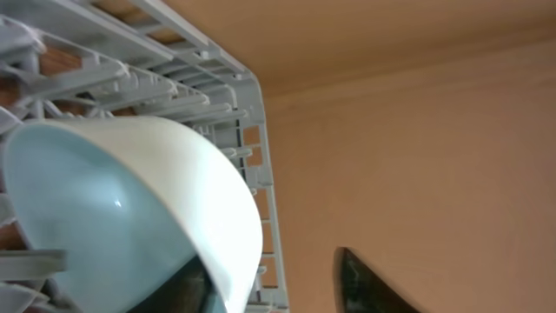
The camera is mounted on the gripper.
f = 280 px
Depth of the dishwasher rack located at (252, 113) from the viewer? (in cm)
43.1

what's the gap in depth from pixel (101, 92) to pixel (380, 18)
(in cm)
6.4

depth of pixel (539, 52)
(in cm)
42.4

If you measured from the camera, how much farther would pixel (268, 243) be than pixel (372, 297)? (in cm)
36.7

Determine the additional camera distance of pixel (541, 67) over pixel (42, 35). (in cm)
21.8

